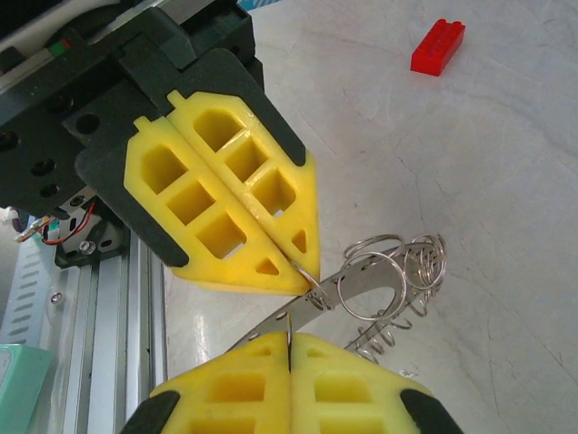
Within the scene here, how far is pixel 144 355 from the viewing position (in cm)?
27.1

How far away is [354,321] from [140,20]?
8.77 inches

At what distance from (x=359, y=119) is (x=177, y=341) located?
26.4cm

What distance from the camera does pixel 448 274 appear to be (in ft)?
0.857

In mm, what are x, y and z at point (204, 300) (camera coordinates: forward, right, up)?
(285, -68, -67)

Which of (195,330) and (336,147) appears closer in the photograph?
(195,330)

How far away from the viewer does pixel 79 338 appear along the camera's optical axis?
0.286 metres

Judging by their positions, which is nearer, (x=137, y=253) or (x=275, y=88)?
(x=137, y=253)

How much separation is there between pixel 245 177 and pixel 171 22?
0.155ft

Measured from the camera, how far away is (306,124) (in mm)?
371

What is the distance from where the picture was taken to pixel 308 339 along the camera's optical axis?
8.5cm

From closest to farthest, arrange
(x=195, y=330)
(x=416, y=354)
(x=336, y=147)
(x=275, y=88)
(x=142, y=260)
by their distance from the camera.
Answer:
(x=416, y=354), (x=195, y=330), (x=142, y=260), (x=336, y=147), (x=275, y=88)

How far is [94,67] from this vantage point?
9.1cm

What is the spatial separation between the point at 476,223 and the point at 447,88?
0.521 feet

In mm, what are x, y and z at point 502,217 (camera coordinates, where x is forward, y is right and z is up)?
(277, 165, -1)

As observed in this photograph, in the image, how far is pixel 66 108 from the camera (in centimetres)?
9.3

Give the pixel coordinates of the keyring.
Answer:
(403, 272)

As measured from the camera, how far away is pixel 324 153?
0.345 m
